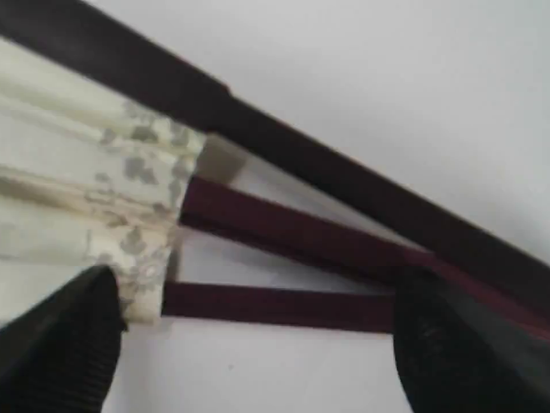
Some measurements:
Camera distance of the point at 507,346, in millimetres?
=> 83 millimeters
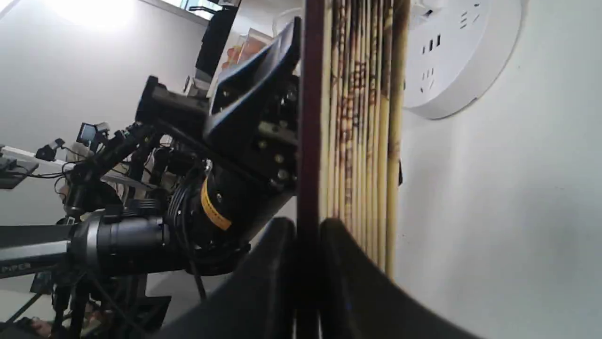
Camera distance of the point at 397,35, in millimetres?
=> 127 millimeters
